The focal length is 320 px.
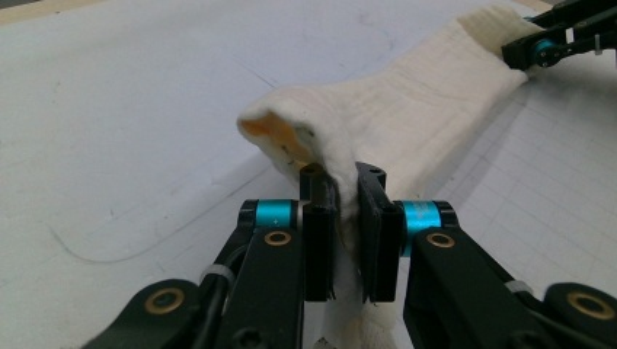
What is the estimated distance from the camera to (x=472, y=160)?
0.631 feet

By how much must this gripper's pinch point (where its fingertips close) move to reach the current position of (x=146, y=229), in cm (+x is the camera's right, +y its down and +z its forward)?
(-8.4, 1.9, 3.1)

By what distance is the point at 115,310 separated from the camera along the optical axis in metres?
0.12

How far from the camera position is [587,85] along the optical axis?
26.5cm

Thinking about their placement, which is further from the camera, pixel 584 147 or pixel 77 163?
pixel 584 147

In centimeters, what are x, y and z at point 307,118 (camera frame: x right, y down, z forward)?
(0.0, -1.7, 9.8)

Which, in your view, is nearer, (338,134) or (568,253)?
(338,134)

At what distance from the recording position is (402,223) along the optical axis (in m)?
0.08

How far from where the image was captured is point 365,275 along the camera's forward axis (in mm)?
87

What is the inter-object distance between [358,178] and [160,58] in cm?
19.3

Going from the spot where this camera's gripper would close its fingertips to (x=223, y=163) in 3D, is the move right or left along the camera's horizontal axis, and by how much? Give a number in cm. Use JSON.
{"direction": "left", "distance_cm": 5.6}

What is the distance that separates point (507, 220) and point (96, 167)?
217 millimetres

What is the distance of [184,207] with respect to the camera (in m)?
0.15

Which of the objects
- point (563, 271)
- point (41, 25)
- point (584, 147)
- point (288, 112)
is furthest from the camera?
point (41, 25)

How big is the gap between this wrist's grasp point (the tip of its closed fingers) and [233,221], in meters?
0.06

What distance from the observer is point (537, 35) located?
0.768ft

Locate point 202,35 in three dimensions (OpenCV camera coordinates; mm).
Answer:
(-83, -109, 249)

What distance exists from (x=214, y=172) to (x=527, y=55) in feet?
0.82

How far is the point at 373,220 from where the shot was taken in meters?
0.08

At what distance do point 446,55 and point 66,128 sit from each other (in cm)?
25.7

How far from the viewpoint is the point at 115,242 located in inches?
5.43

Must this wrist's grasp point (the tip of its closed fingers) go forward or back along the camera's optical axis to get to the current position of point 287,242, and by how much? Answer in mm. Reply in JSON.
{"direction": "back", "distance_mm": 43}

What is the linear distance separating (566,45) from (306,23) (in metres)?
0.20

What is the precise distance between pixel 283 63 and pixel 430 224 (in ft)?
0.62

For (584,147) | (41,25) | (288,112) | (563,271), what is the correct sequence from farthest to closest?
(41,25) → (584,147) → (563,271) → (288,112)

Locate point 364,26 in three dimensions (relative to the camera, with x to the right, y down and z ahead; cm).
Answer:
(5.2, -13.3, 28.6)

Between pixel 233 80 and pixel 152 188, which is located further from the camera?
pixel 233 80
